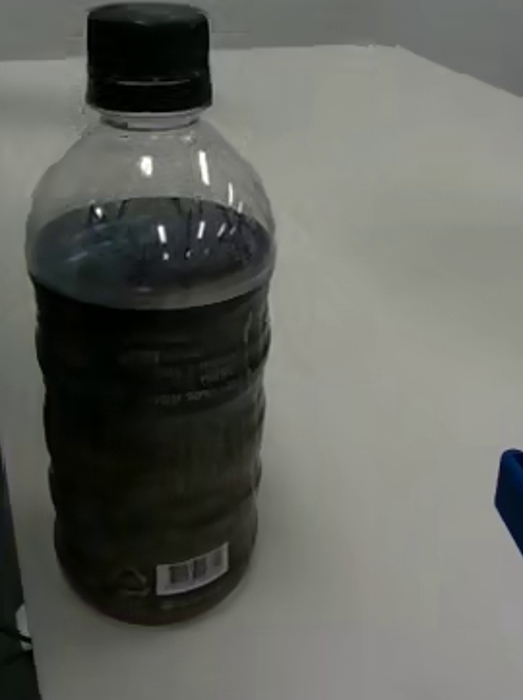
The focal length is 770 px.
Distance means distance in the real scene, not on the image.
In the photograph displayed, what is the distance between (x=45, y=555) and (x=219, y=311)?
4.98 inches

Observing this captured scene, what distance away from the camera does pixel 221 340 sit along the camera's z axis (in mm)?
195

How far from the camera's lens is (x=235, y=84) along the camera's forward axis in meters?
0.815

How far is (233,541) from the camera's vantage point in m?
0.243

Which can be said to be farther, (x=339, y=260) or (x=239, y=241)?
(x=339, y=260)

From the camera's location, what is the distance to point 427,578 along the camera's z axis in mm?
274

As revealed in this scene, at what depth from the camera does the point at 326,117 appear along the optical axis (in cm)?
72.7

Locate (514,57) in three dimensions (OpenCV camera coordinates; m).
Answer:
(0.589, -0.682, 1.742)

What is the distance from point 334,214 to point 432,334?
0.156 metres

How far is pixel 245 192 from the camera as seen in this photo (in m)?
0.195

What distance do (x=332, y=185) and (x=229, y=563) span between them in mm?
390

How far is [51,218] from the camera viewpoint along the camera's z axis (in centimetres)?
18.5

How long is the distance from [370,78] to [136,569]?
759 millimetres

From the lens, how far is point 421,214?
1.777ft

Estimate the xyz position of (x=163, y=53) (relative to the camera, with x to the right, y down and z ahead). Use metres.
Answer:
(-0.023, -0.069, 0.170)

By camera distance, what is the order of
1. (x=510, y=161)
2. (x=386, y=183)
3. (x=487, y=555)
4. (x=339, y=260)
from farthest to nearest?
(x=510, y=161), (x=386, y=183), (x=339, y=260), (x=487, y=555)

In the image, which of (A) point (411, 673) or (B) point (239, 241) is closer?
(B) point (239, 241)
